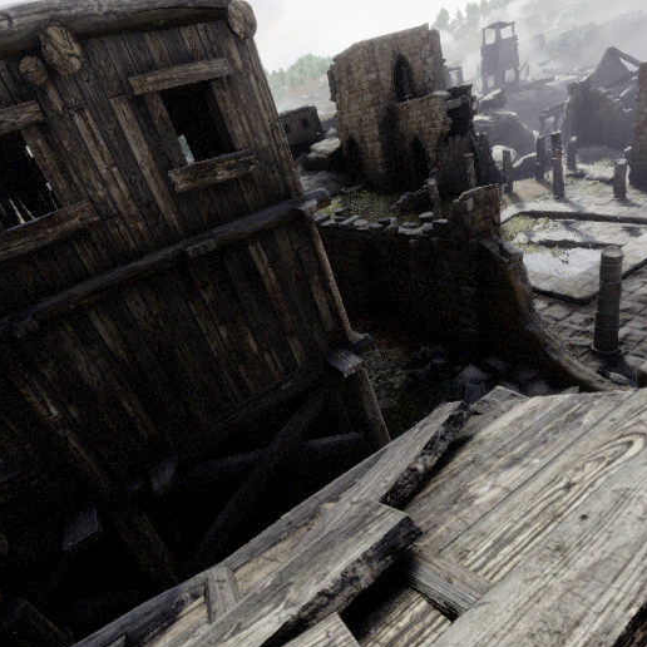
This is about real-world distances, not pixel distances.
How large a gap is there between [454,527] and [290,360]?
5.14 m

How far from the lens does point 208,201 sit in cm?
566

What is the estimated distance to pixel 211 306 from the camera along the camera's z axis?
6.01m

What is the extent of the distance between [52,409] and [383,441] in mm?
6019

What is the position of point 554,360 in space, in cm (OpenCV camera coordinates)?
(602, 96, 1074)

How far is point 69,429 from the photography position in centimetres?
533

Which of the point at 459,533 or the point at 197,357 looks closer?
the point at 459,533

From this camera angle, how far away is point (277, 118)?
586 cm

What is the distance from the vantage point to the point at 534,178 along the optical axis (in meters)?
31.1

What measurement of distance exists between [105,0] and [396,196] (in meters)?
28.6

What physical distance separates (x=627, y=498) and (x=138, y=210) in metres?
5.56

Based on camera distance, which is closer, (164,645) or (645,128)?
(164,645)

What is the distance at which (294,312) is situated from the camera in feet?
22.4

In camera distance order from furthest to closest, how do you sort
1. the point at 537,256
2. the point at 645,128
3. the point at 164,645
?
the point at 645,128 → the point at 537,256 → the point at 164,645

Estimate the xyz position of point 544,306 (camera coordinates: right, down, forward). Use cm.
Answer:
(854, -66, 1590)

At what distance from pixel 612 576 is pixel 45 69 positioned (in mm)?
6113

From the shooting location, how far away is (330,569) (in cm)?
178

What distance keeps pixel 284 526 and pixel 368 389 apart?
509cm

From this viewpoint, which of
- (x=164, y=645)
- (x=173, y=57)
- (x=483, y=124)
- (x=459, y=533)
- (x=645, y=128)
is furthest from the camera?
(x=483, y=124)

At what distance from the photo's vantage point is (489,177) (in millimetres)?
31206

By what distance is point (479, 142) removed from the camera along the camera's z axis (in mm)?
29654

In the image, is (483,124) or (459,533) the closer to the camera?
(459,533)

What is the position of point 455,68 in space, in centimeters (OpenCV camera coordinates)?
(1961, -3813, 6052)
